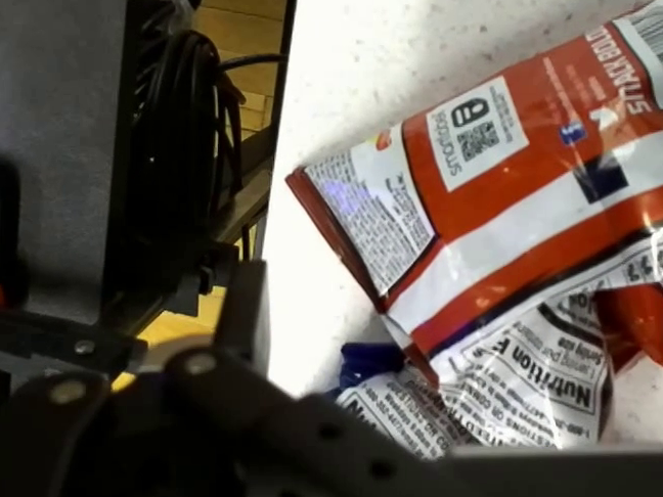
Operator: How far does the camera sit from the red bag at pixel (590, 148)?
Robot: About 18.2 cm.
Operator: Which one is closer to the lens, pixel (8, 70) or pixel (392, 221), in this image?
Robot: Pixel (392, 221).
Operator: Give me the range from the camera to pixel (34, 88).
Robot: About 30.5 cm.
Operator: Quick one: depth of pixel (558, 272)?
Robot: About 18.5 cm.
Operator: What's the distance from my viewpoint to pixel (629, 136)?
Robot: About 17.7 cm.
